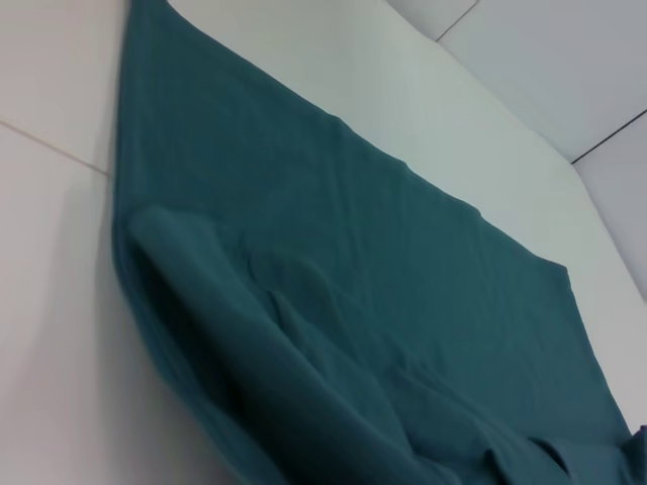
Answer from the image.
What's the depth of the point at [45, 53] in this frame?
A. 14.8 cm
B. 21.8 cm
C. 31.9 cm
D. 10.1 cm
C

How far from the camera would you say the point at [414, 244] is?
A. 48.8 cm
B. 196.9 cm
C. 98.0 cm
A

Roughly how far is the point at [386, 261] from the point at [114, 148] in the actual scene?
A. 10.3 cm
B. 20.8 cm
B

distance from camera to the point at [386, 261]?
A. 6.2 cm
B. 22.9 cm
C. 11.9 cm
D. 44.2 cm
D

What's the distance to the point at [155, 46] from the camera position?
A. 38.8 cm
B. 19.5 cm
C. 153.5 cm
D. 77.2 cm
A

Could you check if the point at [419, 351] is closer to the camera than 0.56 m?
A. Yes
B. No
A

